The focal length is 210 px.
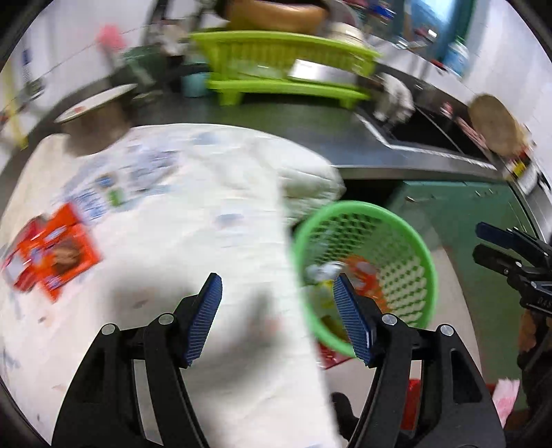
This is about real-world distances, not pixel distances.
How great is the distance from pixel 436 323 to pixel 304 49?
143.9 centimetres

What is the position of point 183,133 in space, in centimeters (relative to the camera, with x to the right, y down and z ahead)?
(-16.7, -15.8, 32.4)

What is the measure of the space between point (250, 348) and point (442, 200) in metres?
0.673

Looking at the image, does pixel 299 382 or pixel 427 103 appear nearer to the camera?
pixel 299 382

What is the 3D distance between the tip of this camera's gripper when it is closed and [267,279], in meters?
0.074

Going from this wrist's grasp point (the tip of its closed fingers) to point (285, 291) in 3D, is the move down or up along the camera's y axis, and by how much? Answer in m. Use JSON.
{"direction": "down", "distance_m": 0.031}

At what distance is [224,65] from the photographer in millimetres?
330

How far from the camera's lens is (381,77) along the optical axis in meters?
0.367

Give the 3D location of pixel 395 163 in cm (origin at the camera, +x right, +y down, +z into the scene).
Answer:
(23.2, -11.7, 36.2)

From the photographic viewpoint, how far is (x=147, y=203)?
0.764ft

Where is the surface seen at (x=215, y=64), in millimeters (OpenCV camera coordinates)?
(-124, -314, 321)

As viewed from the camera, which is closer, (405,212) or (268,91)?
(268,91)

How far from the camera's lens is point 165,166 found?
24.0 centimetres

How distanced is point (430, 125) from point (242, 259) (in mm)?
798

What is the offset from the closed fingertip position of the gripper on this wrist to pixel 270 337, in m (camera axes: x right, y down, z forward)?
(-0.007, 0.067, 0.039)

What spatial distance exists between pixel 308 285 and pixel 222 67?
50.1 centimetres

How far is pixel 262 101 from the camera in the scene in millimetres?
437

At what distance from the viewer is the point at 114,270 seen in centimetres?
18.0

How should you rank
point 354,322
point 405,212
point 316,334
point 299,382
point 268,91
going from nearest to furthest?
point 354,322, point 299,382, point 316,334, point 268,91, point 405,212

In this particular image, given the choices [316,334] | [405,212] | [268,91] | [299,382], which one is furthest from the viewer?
[405,212]

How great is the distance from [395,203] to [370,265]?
0.168 m

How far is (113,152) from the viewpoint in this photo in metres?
0.288

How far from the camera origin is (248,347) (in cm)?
16.2

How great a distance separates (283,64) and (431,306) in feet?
1.742

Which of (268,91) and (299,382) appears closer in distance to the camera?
(299,382)

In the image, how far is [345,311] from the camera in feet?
0.316

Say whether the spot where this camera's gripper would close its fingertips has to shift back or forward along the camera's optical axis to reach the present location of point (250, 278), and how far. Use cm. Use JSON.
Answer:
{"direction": "forward", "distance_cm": 6.9}
